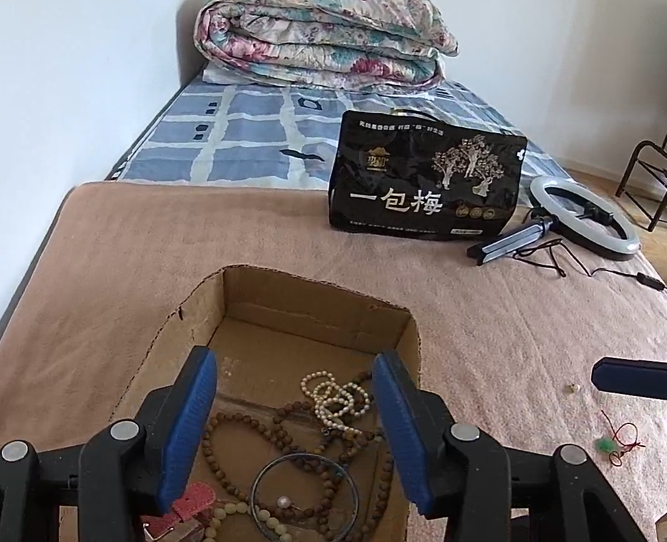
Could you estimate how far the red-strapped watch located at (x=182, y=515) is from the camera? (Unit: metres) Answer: 0.16 meters
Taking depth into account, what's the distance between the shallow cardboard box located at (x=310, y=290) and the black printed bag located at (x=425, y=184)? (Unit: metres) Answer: 0.22 meters
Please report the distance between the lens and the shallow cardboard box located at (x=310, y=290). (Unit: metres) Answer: 0.31 meters
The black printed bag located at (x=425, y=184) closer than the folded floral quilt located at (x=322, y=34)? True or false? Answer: true
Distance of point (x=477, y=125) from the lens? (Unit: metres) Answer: 1.00 meters
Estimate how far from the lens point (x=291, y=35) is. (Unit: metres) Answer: 0.89 meters
